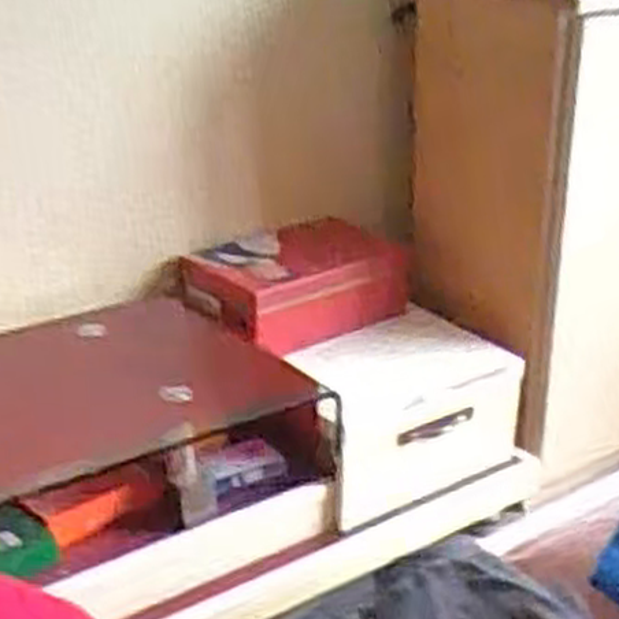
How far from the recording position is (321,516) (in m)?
1.564

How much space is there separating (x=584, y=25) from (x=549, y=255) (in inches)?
14.42

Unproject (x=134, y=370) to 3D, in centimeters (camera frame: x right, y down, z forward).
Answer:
(-22.7, 8.1, 144.3)

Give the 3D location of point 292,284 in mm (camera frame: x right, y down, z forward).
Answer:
(-25, -37, 1665)

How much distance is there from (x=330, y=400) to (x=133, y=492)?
294 mm

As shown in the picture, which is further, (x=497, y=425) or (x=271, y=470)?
(x=497, y=425)

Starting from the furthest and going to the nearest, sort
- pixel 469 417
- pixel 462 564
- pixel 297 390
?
1. pixel 469 417
2. pixel 297 390
3. pixel 462 564

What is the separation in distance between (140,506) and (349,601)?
0.901m

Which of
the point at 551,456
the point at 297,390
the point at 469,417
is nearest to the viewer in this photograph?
the point at 297,390

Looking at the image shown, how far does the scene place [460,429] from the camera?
5.324 feet

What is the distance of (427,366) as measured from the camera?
163.2 cm

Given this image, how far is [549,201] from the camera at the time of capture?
172.9cm

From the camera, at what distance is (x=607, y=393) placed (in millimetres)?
1933

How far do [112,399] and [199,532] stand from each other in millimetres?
232

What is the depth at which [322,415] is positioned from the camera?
1.477m

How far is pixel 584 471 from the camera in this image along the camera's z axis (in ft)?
6.170

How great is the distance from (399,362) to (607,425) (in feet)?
1.684

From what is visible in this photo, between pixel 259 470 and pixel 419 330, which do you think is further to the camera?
pixel 419 330

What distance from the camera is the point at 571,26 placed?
1574 mm

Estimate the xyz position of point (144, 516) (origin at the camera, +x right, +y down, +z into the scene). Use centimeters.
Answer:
(-22.8, 28.8, 150.9)

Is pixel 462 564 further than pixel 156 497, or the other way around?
pixel 156 497

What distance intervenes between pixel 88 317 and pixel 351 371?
377mm

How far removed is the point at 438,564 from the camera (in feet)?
2.180
